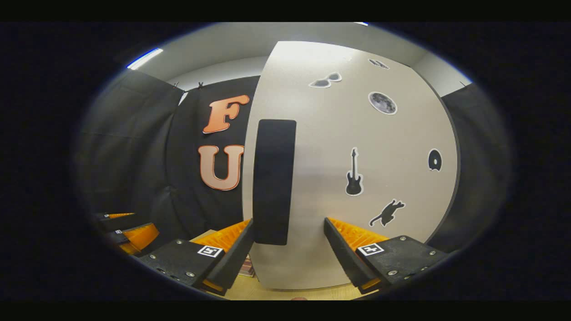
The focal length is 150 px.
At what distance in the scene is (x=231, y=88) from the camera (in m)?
0.693

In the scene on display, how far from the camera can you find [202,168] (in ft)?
2.106

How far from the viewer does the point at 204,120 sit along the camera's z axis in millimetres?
670

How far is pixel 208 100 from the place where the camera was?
0.670m

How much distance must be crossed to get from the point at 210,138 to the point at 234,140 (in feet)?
0.419

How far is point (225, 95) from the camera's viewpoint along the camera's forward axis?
0.686m

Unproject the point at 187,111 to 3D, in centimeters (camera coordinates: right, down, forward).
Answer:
(-55.3, -31.7, 63.2)

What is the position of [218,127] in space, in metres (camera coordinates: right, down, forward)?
(-0.338, -0.191, 0.660)

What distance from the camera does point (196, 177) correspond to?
647mm

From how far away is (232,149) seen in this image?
2.167 feet

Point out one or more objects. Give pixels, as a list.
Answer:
- door handle (272, 179)

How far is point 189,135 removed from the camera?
0.638 m
